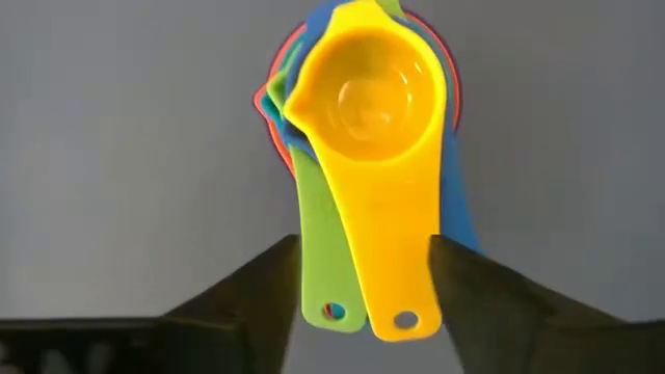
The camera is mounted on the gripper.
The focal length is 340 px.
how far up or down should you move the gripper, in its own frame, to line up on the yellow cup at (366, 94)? Up 1.8 inches.
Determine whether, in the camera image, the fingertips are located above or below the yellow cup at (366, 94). Below.
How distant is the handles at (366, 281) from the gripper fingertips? 0.8 inches.
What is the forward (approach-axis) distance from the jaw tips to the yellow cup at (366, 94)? 1.2 inches.
